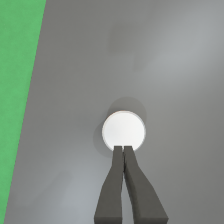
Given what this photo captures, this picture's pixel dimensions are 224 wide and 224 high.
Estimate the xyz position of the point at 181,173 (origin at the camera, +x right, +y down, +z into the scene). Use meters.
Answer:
(0.157, 0.138, 0.268)

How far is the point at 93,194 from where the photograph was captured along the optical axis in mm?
265

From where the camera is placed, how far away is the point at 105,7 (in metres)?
0.26

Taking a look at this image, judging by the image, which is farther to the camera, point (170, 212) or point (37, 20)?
point (37, 20)

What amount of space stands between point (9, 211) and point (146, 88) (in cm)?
40.6

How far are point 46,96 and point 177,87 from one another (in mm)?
286

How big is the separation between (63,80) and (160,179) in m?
0.31

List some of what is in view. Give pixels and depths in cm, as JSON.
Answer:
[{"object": "can", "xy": [123, 130], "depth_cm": 22.8}]

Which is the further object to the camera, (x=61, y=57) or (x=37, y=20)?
(x=37, y=20)

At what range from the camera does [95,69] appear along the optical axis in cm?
26.0

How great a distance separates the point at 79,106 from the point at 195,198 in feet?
1.10

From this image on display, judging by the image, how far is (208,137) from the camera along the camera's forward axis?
26.8 cm

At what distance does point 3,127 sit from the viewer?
1.00m

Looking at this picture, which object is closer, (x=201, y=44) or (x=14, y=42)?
(x=201, y=44)

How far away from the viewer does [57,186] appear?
0.865ft

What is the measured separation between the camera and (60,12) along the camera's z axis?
25.6 centimetres

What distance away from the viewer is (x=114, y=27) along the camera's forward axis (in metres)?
0.26

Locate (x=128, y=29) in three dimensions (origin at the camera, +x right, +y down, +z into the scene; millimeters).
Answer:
(36, -180, 259)
